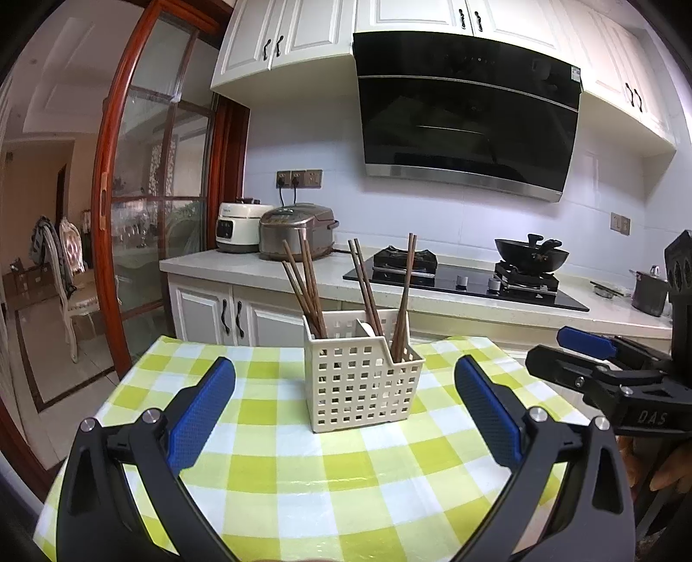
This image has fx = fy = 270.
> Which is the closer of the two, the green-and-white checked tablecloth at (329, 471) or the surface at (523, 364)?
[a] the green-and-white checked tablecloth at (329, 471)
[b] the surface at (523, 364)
a
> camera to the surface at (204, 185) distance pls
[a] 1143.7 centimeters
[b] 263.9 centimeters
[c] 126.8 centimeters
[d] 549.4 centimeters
c
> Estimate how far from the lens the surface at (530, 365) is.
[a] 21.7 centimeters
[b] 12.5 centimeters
b
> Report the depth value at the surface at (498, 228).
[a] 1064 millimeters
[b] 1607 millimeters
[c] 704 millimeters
a
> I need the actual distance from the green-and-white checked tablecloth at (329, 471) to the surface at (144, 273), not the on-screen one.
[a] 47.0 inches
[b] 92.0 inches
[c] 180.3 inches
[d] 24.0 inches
a
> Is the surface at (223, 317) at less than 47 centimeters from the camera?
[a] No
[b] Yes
a
